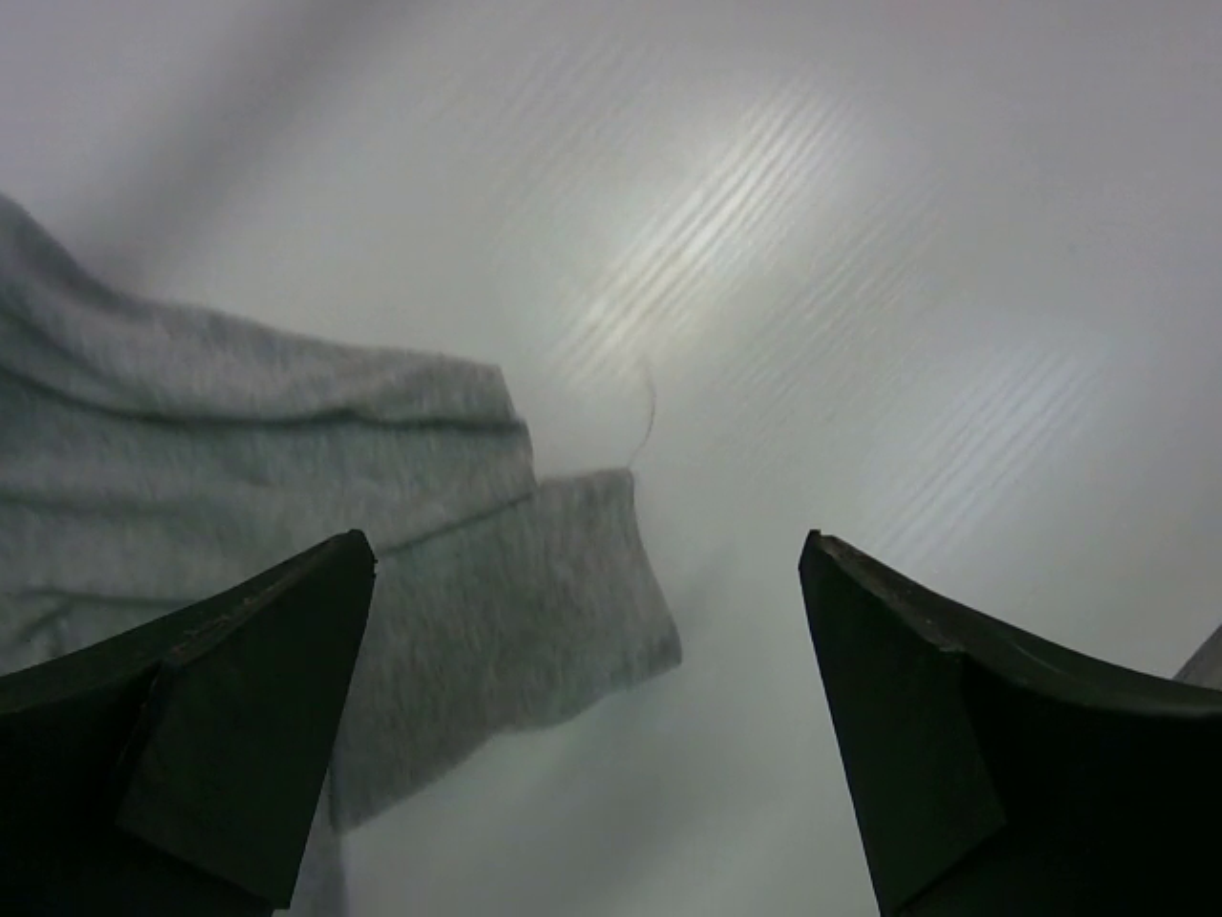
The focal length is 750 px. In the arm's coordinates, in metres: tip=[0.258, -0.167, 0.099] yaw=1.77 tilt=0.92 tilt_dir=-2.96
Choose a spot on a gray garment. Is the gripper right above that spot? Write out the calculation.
Gray garment: pixel (184, 447)
Going straight down, the gripper lands at: (590, 532)
Gap right in the image ≈ -0.121 m
Gap up in the image ≈ 0.026 m
Image right, in the arm's axes = (cos(yaw), sin(yaw)) = (cos(1.77), sin(1.77)) = (-0.198, 0.980)
Image up, in the arm's axes = (-sin(yaw), cos(yaw)) = (-0.980, -0.198)
Move = gap right · image right + gap up · image up = -0.121 · (-0.198, 0.980) + 0.026 · (-0.980, -0.198) = (-0.002, -0.124) m
Target = tip + move = (0.258, -0.167) + (-0.002, -0.124) = (0.256, -0.291) m
Distance to move = √((-0.002)² + (-0.124)²) = 0.124 m
Lined up (within 0.02 m)? 0.124 ≥ 0.02, so no
